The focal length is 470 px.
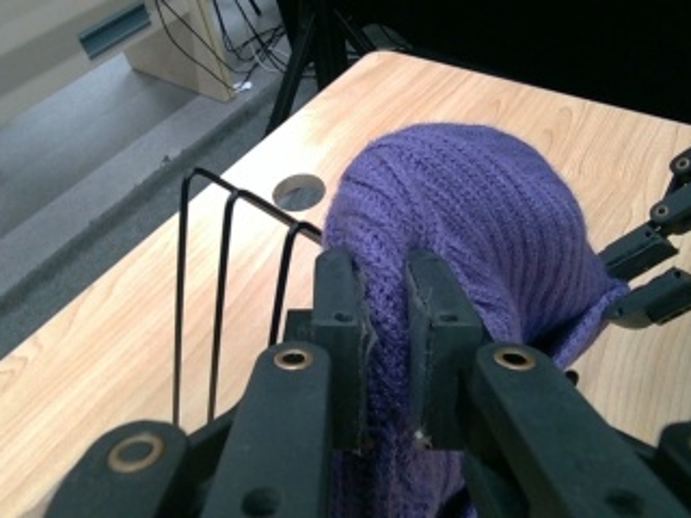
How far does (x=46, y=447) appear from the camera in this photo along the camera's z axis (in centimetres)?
30.5

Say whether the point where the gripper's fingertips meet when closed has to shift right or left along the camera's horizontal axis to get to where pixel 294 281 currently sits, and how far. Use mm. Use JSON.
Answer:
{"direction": "left", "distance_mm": 46}

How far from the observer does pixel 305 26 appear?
130.2 cm

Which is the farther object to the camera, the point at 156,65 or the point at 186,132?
the point at 156,65

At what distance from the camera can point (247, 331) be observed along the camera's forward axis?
1.135ft

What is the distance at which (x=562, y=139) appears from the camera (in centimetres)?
43.8

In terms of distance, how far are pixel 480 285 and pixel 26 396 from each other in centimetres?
35.2

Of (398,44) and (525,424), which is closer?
(525,424)

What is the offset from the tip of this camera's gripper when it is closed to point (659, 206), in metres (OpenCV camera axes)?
(0.135, -0.031, 0.100)

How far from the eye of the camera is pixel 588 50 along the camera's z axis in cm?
118.4

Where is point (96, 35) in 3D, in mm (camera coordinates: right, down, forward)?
(-639, -573, 1170)

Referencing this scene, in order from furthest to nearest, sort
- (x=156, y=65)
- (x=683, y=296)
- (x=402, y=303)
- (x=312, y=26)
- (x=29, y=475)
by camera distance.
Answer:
(x=156, y=65)
(x=312, y=26)
(x=29, y=475)
(x=683, y=296)
(x=402, y=303)

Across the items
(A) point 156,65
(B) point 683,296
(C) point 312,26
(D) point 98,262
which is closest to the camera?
(B) point 683,296

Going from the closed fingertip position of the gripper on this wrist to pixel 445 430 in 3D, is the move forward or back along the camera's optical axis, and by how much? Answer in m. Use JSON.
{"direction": "back", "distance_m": 0.031}

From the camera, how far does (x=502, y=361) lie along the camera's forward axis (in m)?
0.07

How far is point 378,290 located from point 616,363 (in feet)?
0.89

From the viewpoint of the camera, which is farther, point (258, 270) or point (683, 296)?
point (258, 270)

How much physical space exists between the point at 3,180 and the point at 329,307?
5.767 feet

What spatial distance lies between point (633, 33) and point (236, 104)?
1132mm

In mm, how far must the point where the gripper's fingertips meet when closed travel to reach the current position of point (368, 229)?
16

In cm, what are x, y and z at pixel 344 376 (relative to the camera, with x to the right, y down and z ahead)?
(0.0, 2.0, 7.8)

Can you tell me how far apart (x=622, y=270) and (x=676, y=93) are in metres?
1.18

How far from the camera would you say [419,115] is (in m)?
0.48

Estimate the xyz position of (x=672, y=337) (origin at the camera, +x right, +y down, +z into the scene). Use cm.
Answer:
(21.2, 5.1, 30.9)

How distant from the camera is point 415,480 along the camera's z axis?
9.2 cm

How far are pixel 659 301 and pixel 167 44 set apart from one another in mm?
1681

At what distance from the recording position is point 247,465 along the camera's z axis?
0.05 metres
